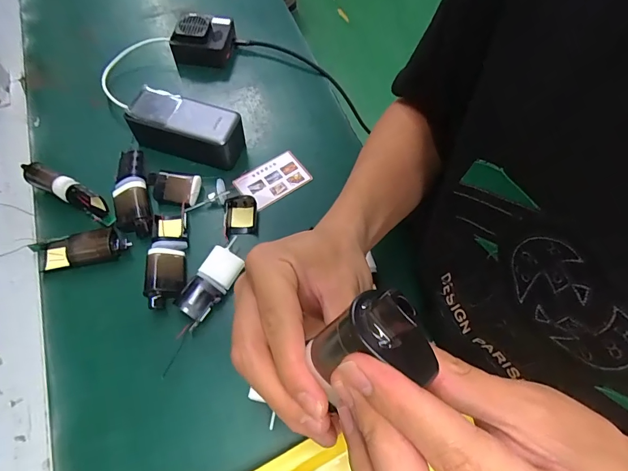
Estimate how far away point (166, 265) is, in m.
0.393
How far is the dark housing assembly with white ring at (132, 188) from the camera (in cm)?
43.5
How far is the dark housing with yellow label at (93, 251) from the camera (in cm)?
40.8
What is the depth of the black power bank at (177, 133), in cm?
46.3
